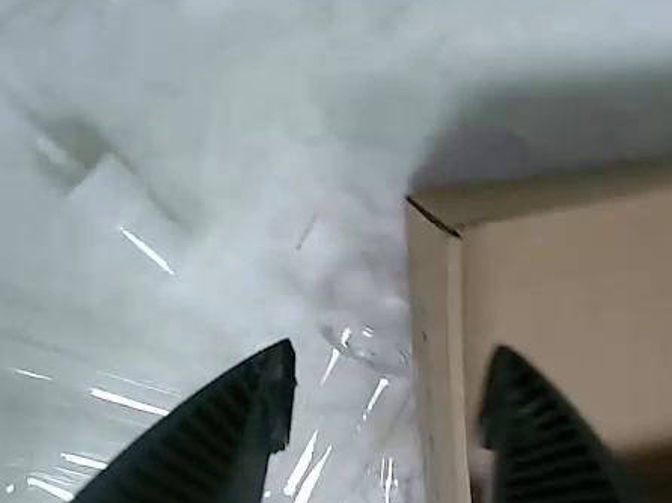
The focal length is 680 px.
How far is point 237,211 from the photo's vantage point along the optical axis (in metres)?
0.244

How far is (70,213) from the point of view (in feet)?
0.775

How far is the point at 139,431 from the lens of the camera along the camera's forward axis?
0.844 feet

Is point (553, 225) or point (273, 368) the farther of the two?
point (553, 225)

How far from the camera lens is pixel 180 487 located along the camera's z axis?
0.095 meters

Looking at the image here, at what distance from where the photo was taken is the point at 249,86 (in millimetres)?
235

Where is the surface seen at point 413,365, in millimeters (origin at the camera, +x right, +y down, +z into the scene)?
(31, 45, 266)

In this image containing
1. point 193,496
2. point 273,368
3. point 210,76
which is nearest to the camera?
point 193,496

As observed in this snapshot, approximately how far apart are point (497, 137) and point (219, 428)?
0.579ft

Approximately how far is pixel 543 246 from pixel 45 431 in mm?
199

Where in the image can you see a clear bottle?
(362, 348)

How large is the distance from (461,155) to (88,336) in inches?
5.93

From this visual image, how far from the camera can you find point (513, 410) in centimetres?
11.2

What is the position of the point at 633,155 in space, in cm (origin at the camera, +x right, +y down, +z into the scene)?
(11.3, -3.6, 26.0)

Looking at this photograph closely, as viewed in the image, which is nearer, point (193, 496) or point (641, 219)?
point (193, 496)

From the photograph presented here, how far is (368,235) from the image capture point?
0.252 m

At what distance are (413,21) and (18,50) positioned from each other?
128 mm

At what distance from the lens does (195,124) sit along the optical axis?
23.5 cm
